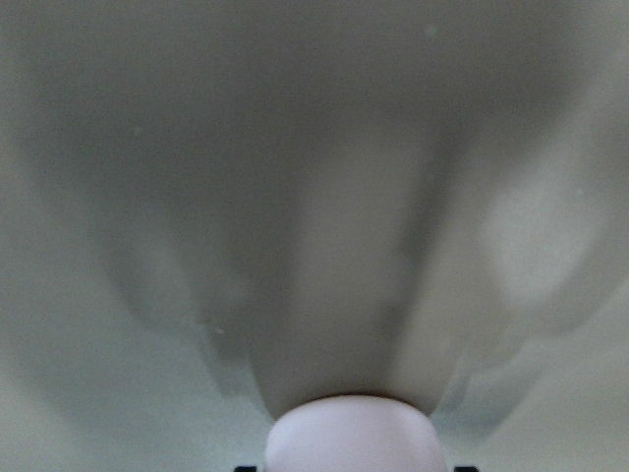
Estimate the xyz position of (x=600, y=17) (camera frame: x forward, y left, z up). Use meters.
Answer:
(0.064, -0.040, 0.031)

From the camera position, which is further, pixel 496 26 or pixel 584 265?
pixel 584 265

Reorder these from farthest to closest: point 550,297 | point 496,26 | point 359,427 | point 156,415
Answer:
point 156,415 → point 359,427 → point 550,297 → point 496,26

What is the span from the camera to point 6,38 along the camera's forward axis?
6.4cm

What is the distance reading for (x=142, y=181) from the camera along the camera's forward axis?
8.2 cm

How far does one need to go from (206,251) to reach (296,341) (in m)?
0.041

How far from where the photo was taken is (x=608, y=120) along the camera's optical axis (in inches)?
2.95

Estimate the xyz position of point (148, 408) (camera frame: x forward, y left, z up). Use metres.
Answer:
(0.154, 0.057, -0.059)

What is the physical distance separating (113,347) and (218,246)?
0.055m

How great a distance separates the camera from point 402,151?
0.254 ft

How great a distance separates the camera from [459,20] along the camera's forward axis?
6.3 centimetres

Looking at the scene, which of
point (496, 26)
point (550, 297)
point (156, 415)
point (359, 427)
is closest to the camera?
point (496, 26)

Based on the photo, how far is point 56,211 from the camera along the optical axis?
0.087m

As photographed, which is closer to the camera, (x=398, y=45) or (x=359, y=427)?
(x=398, y=45)

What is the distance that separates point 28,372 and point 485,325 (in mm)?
133

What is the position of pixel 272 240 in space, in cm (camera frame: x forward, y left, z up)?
(9.5, 0.9, -0.1)

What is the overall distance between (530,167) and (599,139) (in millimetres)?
12

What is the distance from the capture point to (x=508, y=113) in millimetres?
74

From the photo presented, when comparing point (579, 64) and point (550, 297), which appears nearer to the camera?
point (579, 64)

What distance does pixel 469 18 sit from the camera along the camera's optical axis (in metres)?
0.063

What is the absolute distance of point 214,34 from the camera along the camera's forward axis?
6.4 cm

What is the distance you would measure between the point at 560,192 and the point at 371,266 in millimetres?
40
